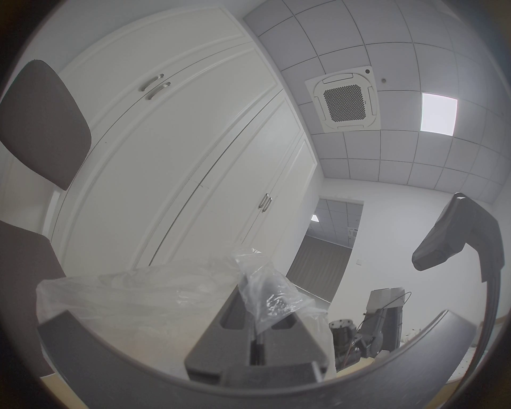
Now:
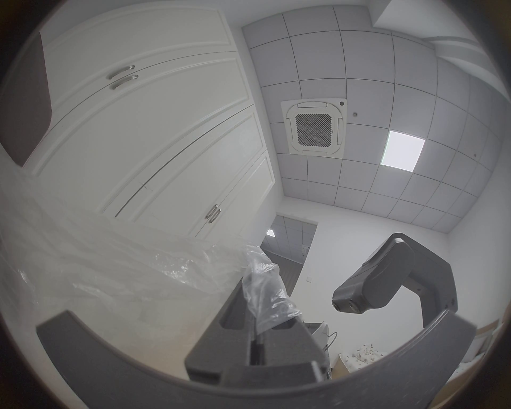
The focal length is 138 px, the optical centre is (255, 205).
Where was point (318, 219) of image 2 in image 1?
[364, 198]
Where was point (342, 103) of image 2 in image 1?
[367, 71]
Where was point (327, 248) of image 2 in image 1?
[376, 228]
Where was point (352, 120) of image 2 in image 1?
[382, 87]
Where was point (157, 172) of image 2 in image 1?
[209, 170]
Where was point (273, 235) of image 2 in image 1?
[317, 220]
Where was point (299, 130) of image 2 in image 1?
[330, 106]
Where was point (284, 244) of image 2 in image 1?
[329, 229]
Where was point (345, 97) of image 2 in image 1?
[369, 64]
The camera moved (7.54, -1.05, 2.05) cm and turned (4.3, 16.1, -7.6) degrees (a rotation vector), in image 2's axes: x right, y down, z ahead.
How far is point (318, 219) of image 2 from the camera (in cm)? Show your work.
Match in image 1: (364, 198)
Lens distortion: too large to triangulate
Depth ≈ 264.7 cm
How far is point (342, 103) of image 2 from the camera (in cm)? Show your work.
Match in image 1: (367, 71)
Lens distortion: too large to triangulate
Depth ≈ 127.3 cm
